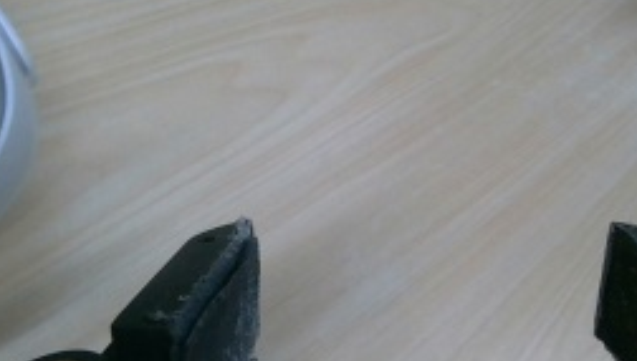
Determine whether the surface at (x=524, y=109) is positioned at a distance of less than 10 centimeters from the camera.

Nope.

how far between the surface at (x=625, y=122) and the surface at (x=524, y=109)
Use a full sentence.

The direct distance between the surface at (x=625, y=122) and the surface at (x=524, y=109) works out to 7.9 centimeters.

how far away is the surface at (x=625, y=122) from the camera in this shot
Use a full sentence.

The surface at (x=625, y=122) lies at roughly 31.8 centimeters from the camera.

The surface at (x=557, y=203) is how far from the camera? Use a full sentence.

The surface at (x=557, y=203) is at a depth of 26.6 centimeters.

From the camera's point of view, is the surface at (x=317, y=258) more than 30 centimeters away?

Nope.

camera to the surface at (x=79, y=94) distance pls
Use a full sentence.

Relative to the camera, the surface at (x=79, y=94) sits at a depth of 21.3 centimeters.

